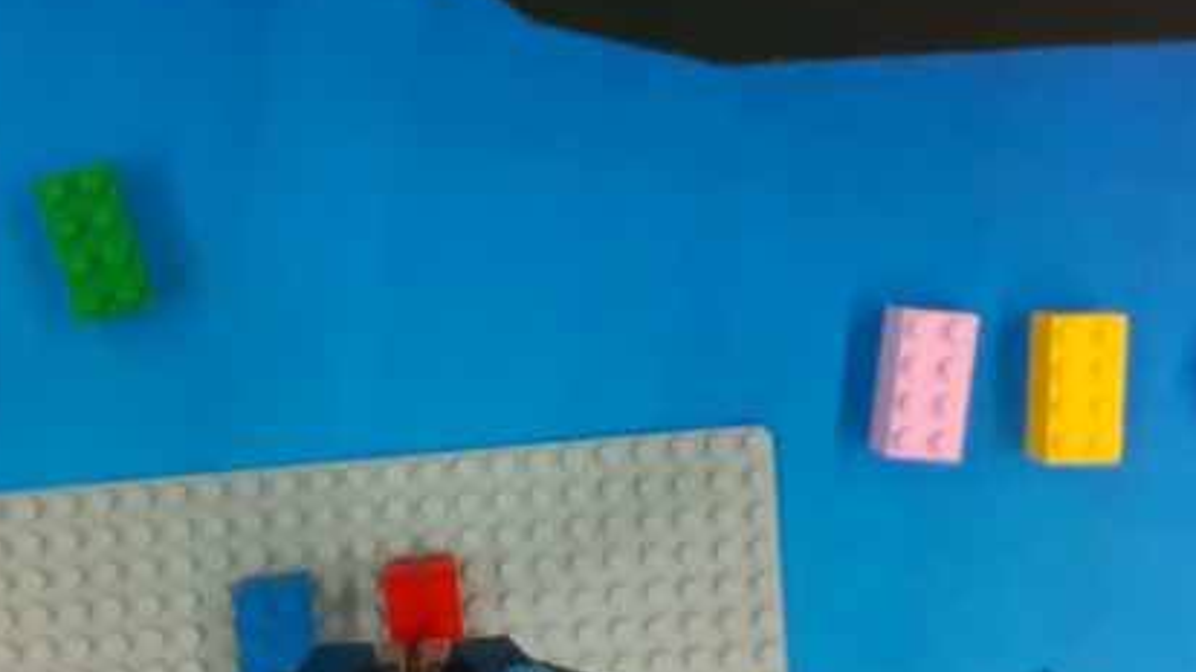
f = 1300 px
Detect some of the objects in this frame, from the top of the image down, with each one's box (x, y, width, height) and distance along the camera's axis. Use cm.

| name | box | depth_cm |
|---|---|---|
| green toy brick | [35, 162, 118, 160] | 27.5 |
| pink toy brick | [869, 307, 110, 156] | 28.0 |
| yellow toy brick | [1025, 313, 101, 153] | 28.1 |

